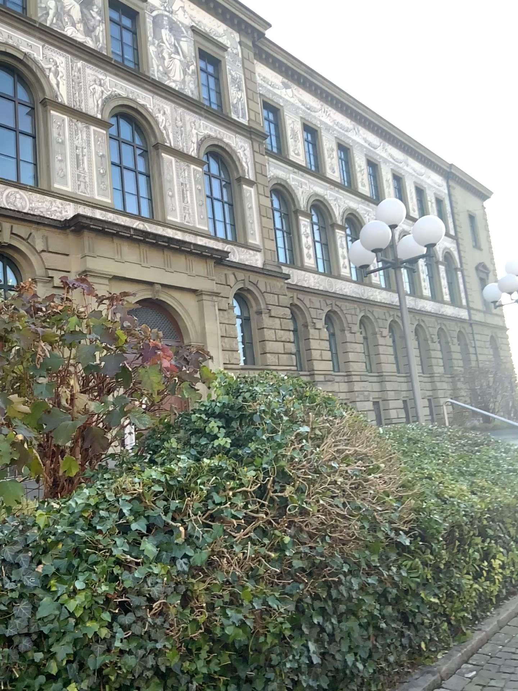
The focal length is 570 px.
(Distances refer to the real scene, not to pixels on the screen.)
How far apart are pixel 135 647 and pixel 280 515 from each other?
120cm

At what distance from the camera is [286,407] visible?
3.77 metres

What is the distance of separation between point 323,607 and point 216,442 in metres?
1.07

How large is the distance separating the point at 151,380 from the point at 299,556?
4.33 feet

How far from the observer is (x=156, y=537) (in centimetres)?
244

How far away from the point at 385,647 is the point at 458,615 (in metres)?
0.94

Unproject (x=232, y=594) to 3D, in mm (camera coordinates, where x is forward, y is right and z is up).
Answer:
(2613, -117, -1165)

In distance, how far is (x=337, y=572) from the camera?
10.7 feet

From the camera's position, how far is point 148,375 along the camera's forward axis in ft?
11.4

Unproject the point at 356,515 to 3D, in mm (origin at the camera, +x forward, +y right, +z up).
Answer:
(3479, 596, -1076)

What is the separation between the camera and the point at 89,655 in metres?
2.08

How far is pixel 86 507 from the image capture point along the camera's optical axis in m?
2.46

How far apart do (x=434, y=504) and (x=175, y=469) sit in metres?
2.53

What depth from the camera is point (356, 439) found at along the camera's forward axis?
4043 millimetres

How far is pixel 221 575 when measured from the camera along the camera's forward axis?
263 cm

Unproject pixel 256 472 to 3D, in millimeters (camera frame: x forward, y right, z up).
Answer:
(3029, -8, -709)

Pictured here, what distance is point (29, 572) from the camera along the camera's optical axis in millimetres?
2164
